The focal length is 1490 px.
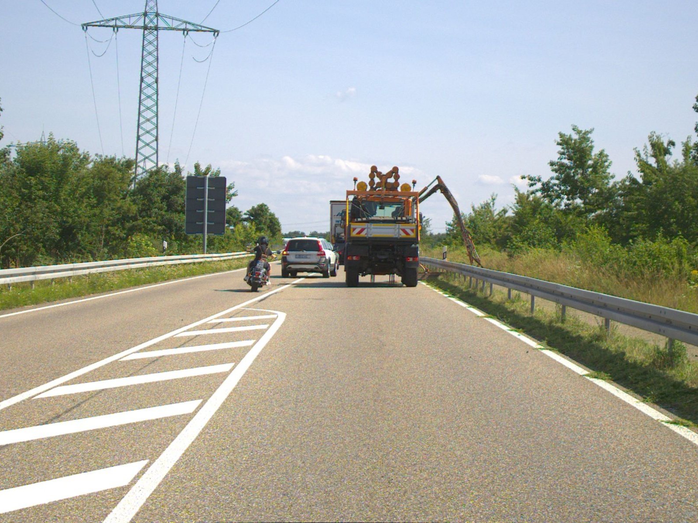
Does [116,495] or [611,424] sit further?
[611,424]

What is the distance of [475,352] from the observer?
1937cm

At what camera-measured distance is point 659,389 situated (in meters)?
14.5

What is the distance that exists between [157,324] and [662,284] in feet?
44.1

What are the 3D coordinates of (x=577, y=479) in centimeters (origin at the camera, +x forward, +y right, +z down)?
(941, 144, 136)

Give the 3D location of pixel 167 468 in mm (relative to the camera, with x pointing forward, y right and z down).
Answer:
(9705, -1180, 1340)

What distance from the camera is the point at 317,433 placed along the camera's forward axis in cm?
1153

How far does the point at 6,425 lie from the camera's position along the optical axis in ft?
38.6

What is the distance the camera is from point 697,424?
12.1m

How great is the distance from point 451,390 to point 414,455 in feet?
14.5

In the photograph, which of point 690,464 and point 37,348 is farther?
point 37,348

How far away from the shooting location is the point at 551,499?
8.70 m

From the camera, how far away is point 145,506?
840cm

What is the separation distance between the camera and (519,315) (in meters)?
27.5

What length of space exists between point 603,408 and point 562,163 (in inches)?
2194

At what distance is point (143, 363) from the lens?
57.4ft

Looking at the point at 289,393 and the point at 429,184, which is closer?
the point at 289,393

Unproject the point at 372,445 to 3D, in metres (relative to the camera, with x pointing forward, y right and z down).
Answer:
(10.91, 0.17, 1.33)

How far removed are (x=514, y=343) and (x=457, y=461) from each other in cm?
1119

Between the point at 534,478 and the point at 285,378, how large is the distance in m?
6.52

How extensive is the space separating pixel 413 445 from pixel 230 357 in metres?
7.64

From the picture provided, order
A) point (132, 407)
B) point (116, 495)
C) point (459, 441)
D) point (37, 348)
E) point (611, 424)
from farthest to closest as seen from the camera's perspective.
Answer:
point (37, 348) > point (132, 407) > point (611, 424) > point (459, 441) > point (116, 495)

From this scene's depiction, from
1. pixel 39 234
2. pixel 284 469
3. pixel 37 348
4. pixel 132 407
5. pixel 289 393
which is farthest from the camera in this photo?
pixel 39 234
